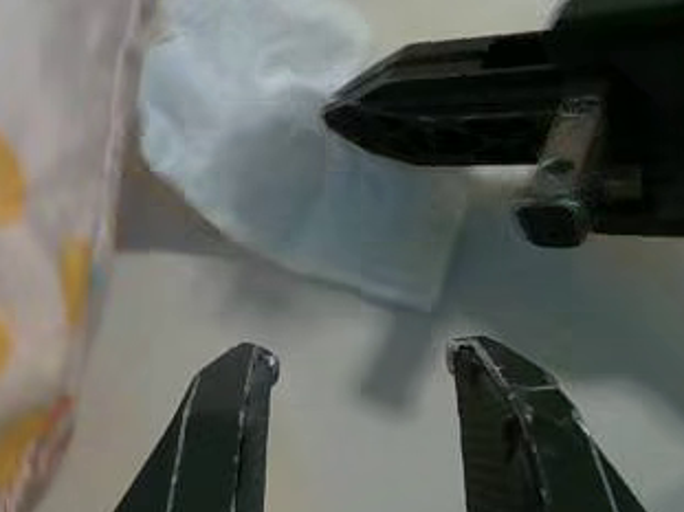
So how far away from us is the spot at pixel (592, 170) in this picture?
185 mm
Which is at less depth: the tissue at pixel (267, 113) or the spot at pixel (40, 414)?
The spot at pixel (40, 414)
Depth of the spot at pixel (258, 42) from the viewer?
266 mm
Depth to the spot at pixel (238, 93), please.
258 mm
the depth at the spot at pixel (227, 330)?
224 mm
Estimate the distance from the camera to the spot at pixel (394, 132).
247 mm
distance from camera to the spot at pixel (157, 132)?
248 mm
